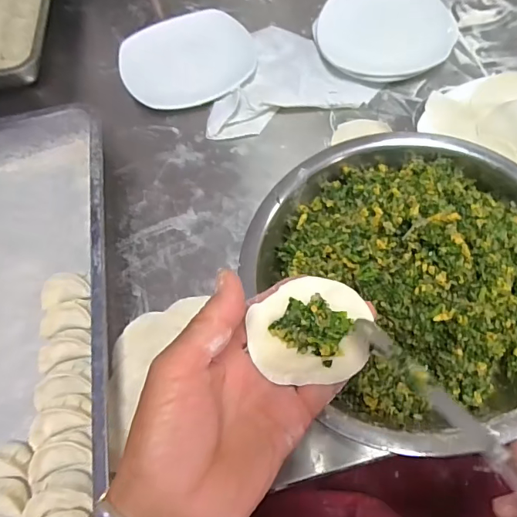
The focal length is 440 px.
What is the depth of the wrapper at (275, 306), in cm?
26.2
